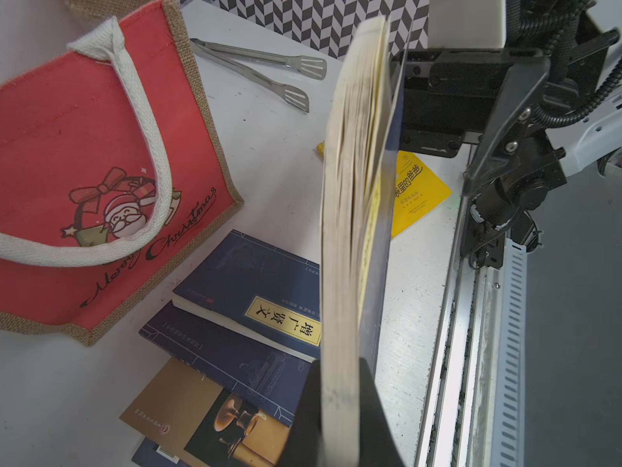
Depth of the spot at pixel x=284, y=41 minus depth of the spot at pixel x=448, y=194, in cm? -> 16.7 centimeters.
Find the depth of the spot at pixel x=157, y=196. Measure in cm. -> 25.2 centimeters.
Out of the spot at pixel x=351, y=254 and the spot at pixel x=3, y=137, which one is the farther away? -> The spot at pixel x=3, y=137.
How far back from the lens is the spot at pixel x=54, y=444, in cm? -> 26.2 centimeters.
Where along the depth axis is the spot at pixel x=491, y=239, counting from the camera, in cm? -> 40.5 centimeters.
How long would a straight line from the spot at pixel x=448, y=194 to the spot at pixel x=284, y=41 be, in cm? -> 50.7 centimeters.
Can you measure the spot at pixel x=157, y=196 to the spot at pixel x=351, y=254, in cm? -> 23.7 centimeters.
Based on this photo, what's the distance between the spot at pixel x=54, y=444 and the spot at pixel x=3, y=137, in cm? -> 28.4 centimeters.
